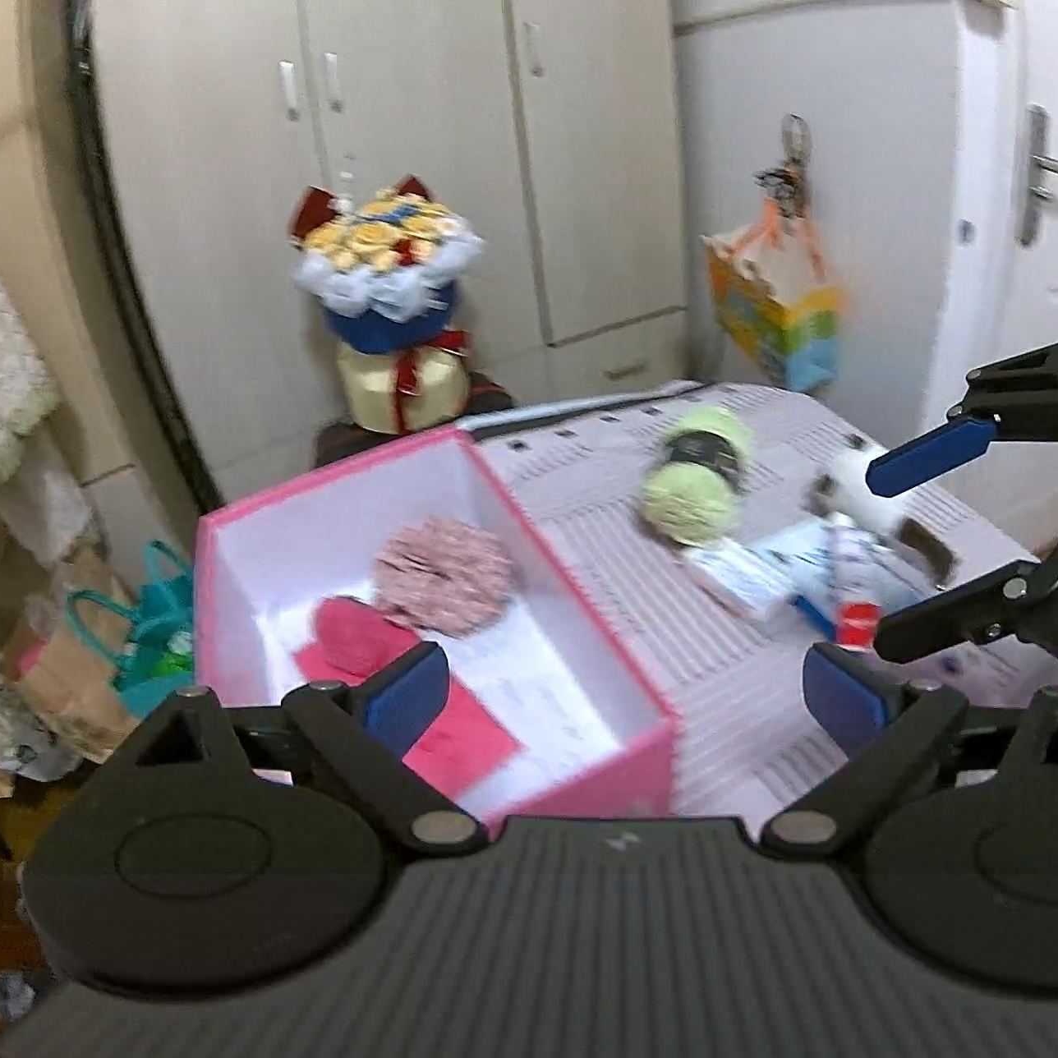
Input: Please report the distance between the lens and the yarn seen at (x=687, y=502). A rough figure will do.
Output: 17 in
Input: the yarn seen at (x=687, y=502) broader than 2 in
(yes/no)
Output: yes
